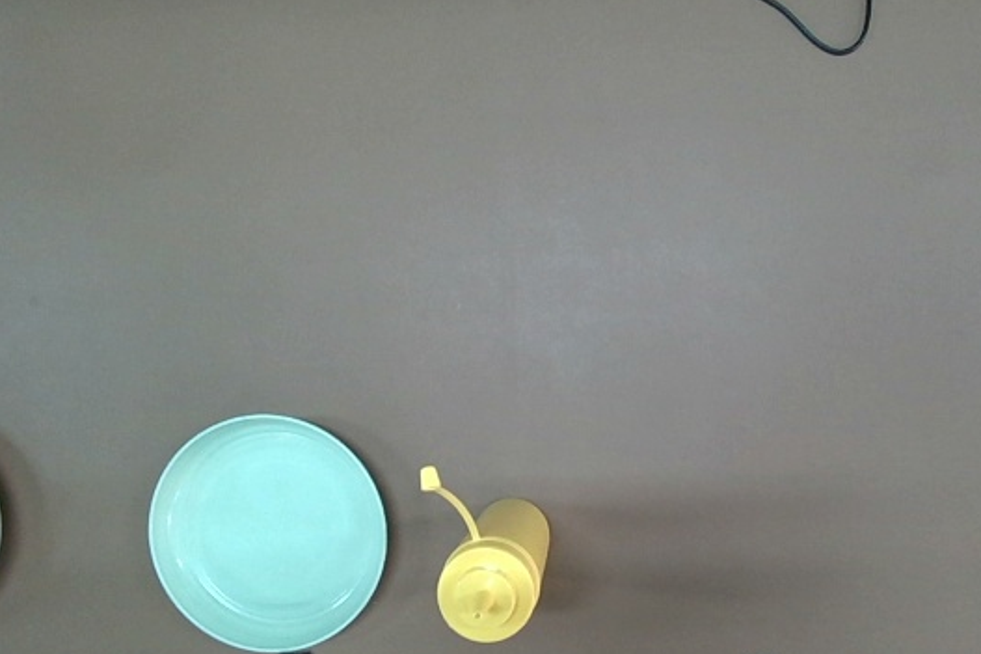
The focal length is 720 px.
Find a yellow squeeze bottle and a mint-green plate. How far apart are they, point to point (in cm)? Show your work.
Yellow squeeze bottle: at (488, 587), depth ≈ 44.0 cm
Mint-green plate: at (268, 522), depth ≈ 60.6 cm
Gap across the image ≈ 20.8 cm
Depth gap = 60.6 - 44.0 = 16.6 cm
Total distance = sqrt(gap across the image^2 + depth gap^2) = sqrt(20.8^2 + 16.6^2) = 26.6 cm
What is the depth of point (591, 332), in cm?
59.8
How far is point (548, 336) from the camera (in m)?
0.599
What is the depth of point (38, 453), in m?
0.615
